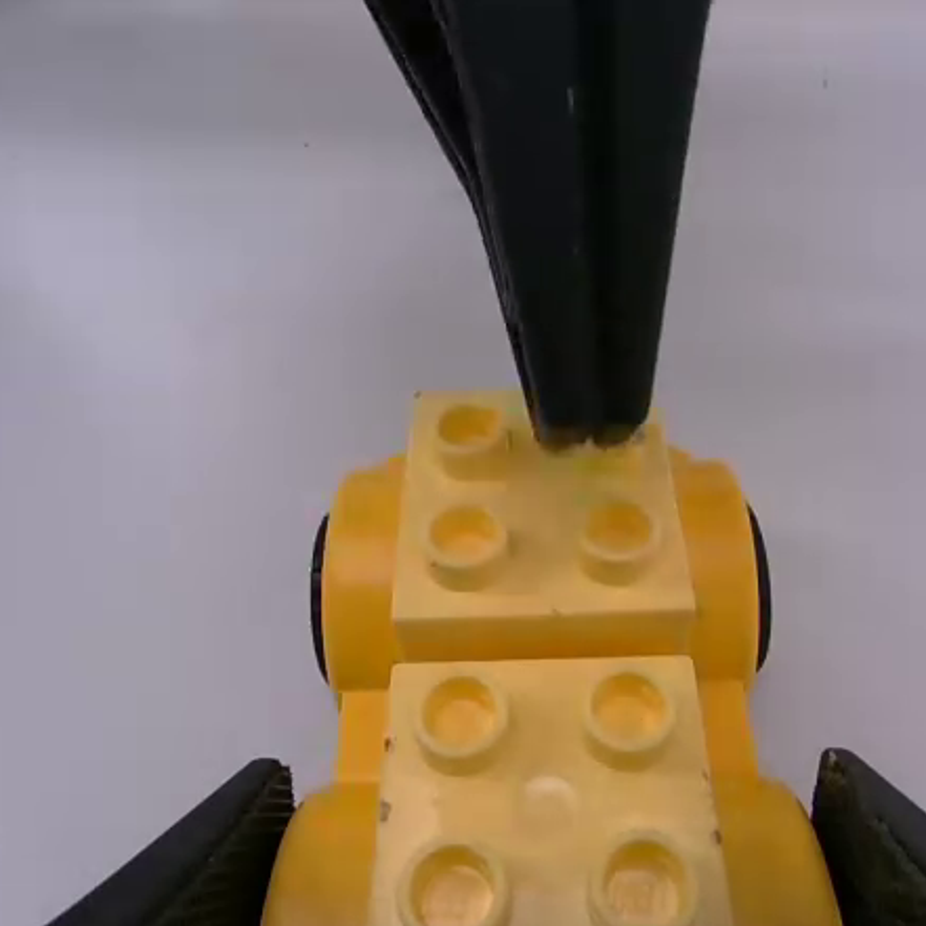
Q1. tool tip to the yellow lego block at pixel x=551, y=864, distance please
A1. 2.3 centimetres

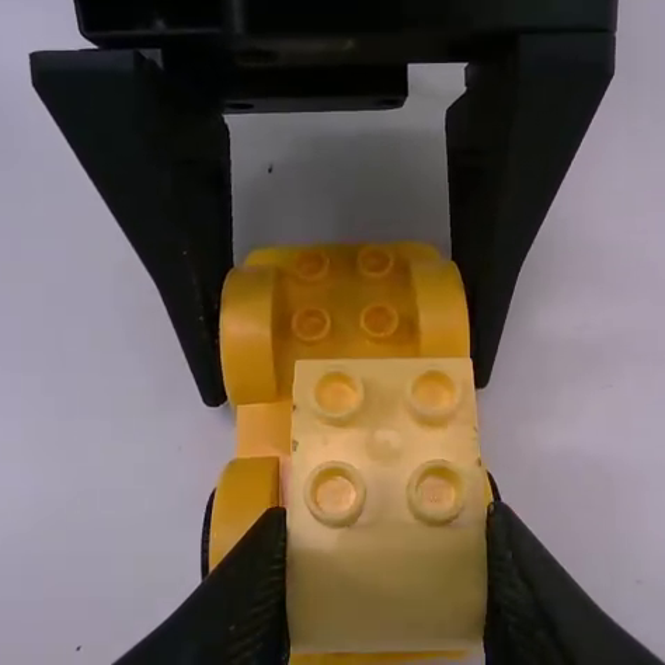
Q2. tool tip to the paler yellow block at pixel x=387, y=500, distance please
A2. 0.9 centimetres

